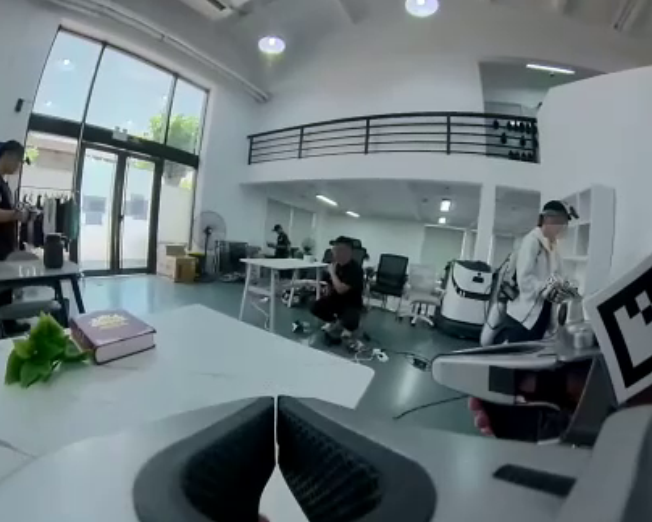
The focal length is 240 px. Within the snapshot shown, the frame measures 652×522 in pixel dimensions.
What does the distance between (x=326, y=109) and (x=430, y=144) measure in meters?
2.27

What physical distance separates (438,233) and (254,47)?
19.955 feet

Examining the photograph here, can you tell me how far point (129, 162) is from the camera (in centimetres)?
346.2

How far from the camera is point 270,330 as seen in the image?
2.53 metres

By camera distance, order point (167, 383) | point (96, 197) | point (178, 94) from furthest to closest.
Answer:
point (178, 94) → point (96, 197) → point (167, 383)

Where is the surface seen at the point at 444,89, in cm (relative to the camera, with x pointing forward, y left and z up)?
(398.9, -229.1, 311.2)

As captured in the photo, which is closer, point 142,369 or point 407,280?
point 142,369

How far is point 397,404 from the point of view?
1685 mm

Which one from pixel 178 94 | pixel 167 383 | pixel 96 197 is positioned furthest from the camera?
pixel 178 94

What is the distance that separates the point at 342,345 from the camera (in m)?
2.54

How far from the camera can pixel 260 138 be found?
220.49 inches

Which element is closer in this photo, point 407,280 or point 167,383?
point 167,383

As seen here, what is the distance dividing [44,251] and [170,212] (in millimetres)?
3850

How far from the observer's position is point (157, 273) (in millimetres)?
4175

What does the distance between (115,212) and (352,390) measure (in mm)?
4856

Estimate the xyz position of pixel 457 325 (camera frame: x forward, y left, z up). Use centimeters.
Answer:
(336.0, -190.0, -88.6)

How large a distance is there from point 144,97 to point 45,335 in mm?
5341

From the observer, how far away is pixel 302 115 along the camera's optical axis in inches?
203.16

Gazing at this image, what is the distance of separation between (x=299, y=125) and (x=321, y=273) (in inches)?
142.28

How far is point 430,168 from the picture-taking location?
13.899ft

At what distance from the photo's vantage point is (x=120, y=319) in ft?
1.63

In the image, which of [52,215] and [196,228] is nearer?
[52,215]

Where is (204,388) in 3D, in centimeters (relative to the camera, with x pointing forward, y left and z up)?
(39.8, 22.8, -25.0)
